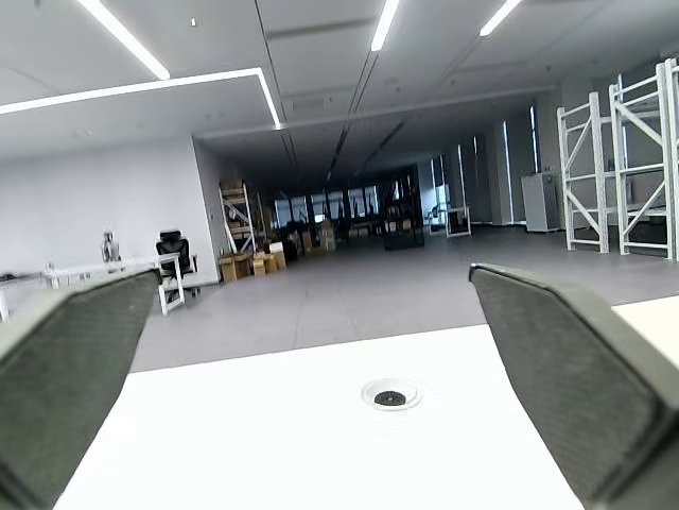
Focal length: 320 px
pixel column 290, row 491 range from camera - 24.1 centimetres
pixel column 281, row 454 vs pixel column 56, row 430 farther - pixel column 281, row 454
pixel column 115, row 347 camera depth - 7.4 centimetres
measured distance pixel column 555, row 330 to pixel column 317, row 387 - 34.9 centimetres
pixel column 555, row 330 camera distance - 6.2 centimetres
